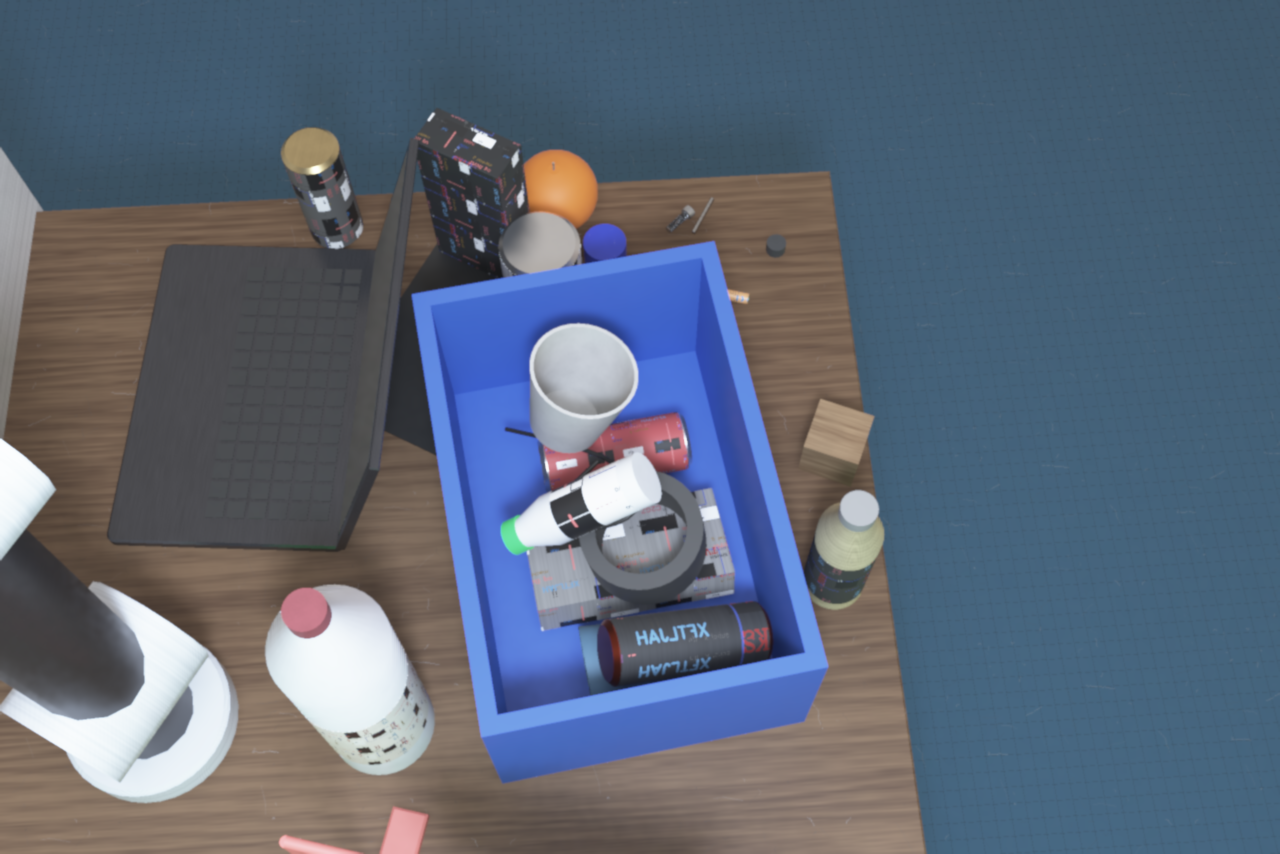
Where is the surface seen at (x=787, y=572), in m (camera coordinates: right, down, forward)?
(0.113, 0.111, 1.082)

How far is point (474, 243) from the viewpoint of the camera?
135.1cm

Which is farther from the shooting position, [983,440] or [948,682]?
[983,440]

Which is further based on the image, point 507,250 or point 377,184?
point 377,184

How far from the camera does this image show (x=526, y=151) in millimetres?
2405

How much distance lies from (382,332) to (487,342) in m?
0.116

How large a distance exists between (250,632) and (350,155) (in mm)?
1336

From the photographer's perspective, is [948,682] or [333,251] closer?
[333,251]

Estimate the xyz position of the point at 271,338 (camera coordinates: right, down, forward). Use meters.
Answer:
(-0.351, -0.084, 1.350)

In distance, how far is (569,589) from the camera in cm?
119.9

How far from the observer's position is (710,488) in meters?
1.252

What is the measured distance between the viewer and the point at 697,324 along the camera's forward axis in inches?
51.35

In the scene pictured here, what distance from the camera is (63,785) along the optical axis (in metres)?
1.183

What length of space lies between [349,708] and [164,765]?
0.845 ft

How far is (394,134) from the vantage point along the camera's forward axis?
2421mm

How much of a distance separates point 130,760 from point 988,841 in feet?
4.091

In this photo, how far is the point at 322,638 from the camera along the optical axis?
93.8cm

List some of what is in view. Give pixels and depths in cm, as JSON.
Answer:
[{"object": "cap", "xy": [776, 246], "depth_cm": 139.3}]
